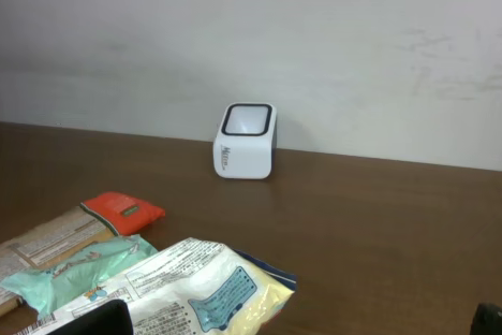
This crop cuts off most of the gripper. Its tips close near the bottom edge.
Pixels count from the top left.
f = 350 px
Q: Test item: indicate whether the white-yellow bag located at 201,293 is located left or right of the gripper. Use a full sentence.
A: Relative to my fingers, the white-yellow bag located at 201,293 is on my left.
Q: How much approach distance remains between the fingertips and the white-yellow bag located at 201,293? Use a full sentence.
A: The forward distance from the fingertips along the gripper's axis to the white-yellow bag located at 201,293 is 160mm.
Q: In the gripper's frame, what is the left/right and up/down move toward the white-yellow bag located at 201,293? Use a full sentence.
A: The alignment correction needed for the white-yellow bag located at 201,293 in the gripper's own frame is 85mm left and 130mm down.
